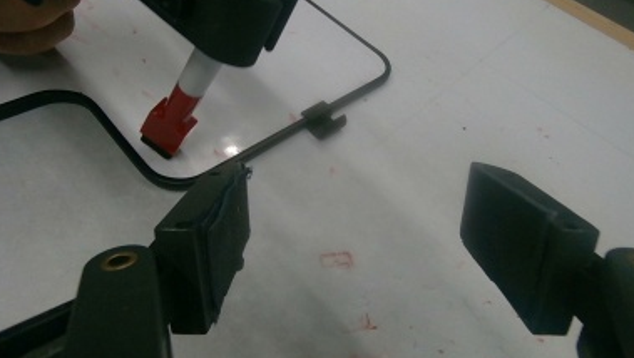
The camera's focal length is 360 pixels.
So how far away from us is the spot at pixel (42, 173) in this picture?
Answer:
6.0 inches
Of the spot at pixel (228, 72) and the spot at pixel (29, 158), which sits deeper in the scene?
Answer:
The spot at pixel (228, 72)
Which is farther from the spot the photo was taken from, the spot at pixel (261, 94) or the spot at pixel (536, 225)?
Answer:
The spot at pixel (261, 94)
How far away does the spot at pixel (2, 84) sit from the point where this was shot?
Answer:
6.7 inches
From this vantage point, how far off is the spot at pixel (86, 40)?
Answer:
7.7 inches
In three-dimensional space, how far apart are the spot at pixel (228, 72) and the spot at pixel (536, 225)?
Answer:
6.9 inches
